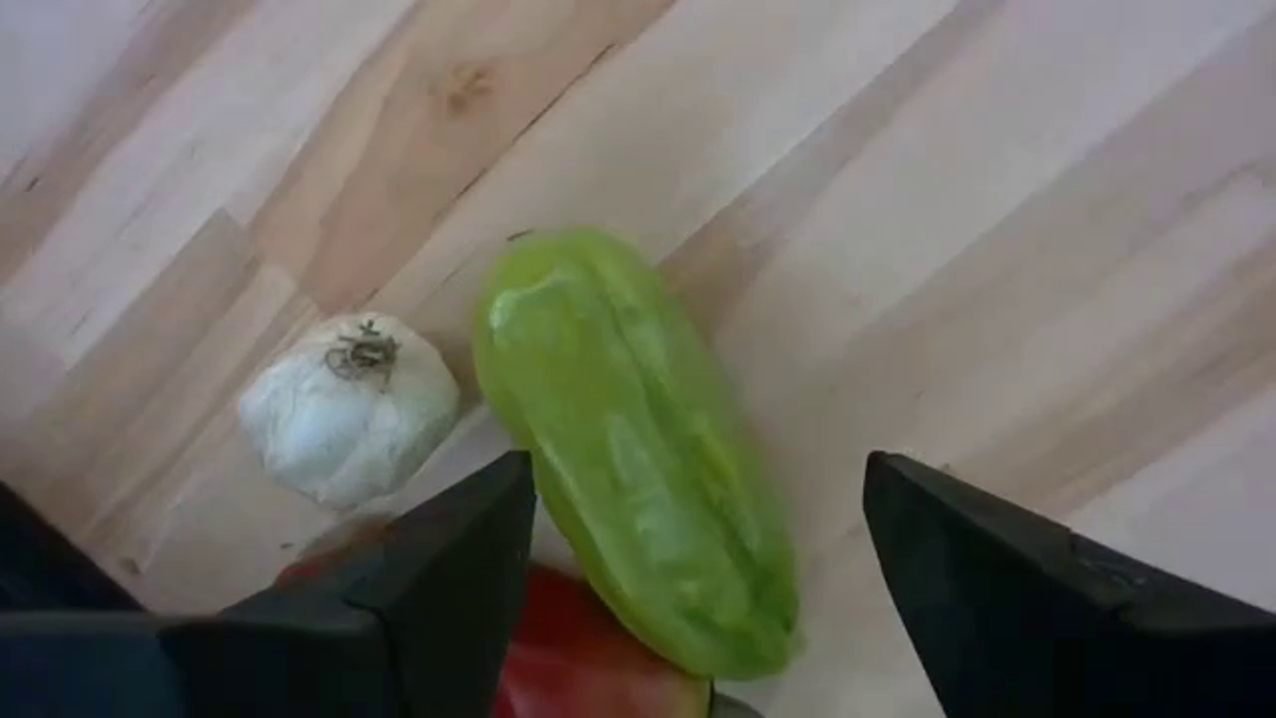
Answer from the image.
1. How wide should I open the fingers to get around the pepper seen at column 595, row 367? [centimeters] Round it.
About 5 centimeters.
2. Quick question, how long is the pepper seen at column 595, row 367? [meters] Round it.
About 0.11 meters.
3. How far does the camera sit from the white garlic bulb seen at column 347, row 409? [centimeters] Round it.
About 14 centimeters.
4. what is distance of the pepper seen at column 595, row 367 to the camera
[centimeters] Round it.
About 13 centimeters.
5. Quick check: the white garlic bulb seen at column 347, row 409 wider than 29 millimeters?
Yes.
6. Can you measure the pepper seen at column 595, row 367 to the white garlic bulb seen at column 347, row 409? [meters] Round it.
About 0.05 meters.
